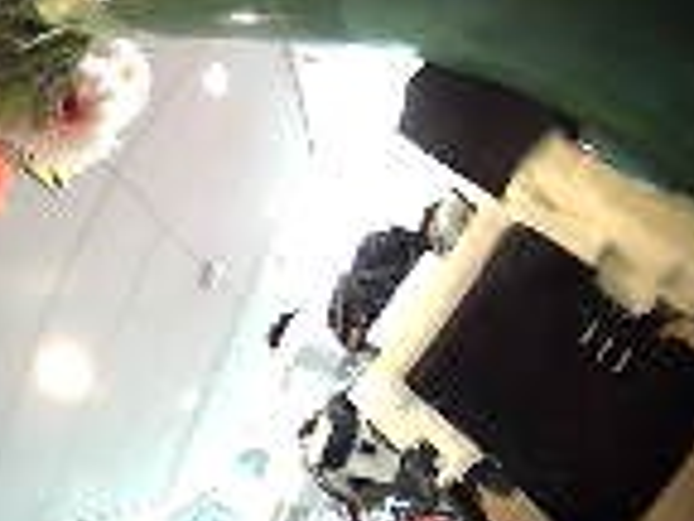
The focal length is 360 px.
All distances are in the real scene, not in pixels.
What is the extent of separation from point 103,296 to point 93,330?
219mm

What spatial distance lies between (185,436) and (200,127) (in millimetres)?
2779

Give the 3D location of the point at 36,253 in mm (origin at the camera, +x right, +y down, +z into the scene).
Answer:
(-1486, -131, 1397)

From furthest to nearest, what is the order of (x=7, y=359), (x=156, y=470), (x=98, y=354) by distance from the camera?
(x=156, y=470)
(x=98, y=354)
(x=7, y=359)

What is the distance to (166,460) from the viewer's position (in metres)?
2.707

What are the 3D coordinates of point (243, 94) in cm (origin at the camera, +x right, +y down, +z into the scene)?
(-81.4, -147.0, 303.8)

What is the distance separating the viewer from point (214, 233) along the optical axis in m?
2.984

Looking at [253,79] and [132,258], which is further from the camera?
[253,79]

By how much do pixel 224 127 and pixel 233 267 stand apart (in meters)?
1.286

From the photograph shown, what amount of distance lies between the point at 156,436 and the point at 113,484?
575mm

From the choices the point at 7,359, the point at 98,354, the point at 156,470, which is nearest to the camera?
the point at 7,359

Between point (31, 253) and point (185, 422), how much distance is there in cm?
227.4

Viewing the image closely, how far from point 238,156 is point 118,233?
4.827 ft

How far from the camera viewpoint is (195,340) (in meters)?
2.950

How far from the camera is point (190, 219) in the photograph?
8.663ft

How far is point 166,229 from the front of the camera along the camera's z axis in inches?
93.55

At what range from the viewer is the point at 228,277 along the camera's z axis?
335.9cm

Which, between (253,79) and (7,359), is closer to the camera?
(7,359)

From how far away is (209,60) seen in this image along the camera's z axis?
8.228 ft

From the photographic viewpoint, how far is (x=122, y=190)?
1932mm

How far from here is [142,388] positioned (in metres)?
2.315

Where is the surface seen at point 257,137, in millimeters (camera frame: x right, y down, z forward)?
(-786, -1184, 3401)
